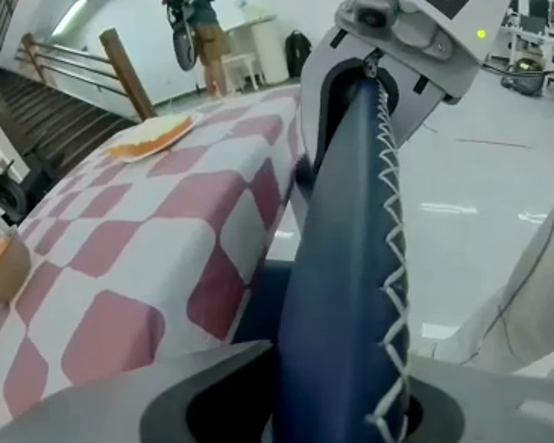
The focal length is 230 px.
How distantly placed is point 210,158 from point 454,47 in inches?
9.84

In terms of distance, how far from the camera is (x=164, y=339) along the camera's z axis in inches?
5.54

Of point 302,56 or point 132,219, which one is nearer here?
point 132,219

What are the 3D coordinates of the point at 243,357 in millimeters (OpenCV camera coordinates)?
(-15, 58, 90)

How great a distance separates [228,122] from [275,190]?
0.481 feet

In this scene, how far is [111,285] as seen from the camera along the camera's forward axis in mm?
157

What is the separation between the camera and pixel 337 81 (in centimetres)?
15.4

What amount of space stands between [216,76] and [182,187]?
8.434ft

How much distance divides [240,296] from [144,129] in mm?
341

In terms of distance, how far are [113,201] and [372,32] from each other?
322mm

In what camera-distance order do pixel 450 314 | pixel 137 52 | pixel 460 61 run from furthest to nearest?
pixel 137 52
pixel 450 314
pixel 460 61

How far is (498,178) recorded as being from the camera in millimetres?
1004

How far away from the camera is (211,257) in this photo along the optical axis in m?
0.188

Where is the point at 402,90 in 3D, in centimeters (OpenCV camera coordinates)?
(8.2, -8.9, 12.8)

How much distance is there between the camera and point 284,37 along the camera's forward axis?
2.352 metres

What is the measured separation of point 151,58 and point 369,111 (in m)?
4.228

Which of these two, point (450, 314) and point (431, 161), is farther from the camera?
point (431, 161)

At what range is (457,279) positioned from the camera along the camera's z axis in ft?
2.446

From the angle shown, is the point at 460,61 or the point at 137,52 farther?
the point at 137,52

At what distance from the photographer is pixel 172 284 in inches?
6.06

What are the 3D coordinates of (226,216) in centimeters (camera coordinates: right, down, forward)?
(-4.6, -0.5, 20.9)

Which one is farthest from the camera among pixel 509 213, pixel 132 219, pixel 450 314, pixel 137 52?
pixel 137 52

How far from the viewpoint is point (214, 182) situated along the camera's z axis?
22.2 centimetres
